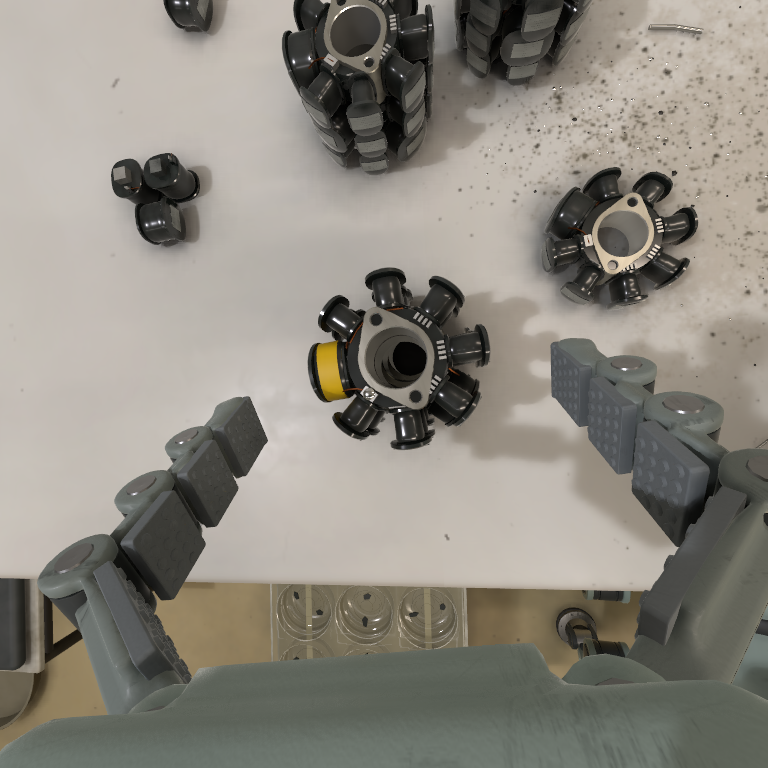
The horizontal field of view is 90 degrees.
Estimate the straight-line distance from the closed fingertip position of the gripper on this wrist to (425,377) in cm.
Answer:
3.0

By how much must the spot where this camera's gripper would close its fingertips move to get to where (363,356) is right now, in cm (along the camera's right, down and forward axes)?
(-1.5, -1.7, 3.0)

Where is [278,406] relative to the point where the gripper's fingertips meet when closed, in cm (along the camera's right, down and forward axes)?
(-8.7, 1.3, 14.5)

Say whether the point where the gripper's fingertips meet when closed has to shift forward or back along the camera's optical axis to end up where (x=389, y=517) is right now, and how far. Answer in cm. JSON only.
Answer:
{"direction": "forward", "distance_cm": 13.0}

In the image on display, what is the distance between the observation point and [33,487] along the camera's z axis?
0.324 m

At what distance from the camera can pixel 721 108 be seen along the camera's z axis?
0.254 m

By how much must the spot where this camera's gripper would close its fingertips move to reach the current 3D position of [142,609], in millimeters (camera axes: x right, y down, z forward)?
(-52, 39, -76)

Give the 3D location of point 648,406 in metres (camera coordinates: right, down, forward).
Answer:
(0.064, 0.005, 0.091)

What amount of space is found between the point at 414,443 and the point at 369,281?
82 millimetres

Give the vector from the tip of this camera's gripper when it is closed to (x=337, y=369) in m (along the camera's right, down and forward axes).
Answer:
(-0.028, -0.011, 0.031)

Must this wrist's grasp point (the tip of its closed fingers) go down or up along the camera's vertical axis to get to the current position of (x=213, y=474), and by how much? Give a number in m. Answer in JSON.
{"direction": "down", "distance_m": 0.025}

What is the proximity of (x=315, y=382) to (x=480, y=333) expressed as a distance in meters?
0.081

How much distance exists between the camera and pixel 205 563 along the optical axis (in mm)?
299

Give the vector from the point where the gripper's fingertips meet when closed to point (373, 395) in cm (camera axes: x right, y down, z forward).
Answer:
(-1.0, 0.1, 2.7)

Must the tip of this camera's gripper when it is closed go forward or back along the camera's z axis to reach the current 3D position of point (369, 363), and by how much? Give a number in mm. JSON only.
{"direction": "forward", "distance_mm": 40}

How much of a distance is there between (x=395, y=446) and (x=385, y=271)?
0.083 meters

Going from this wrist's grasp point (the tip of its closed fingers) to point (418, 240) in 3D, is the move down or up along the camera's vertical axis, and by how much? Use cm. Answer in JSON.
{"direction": "up", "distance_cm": 11.1}

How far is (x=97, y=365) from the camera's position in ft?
1.045

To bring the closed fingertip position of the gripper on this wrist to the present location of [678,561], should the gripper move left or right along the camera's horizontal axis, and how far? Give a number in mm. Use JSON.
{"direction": "right", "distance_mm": 40}

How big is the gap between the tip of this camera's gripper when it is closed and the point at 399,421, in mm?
32
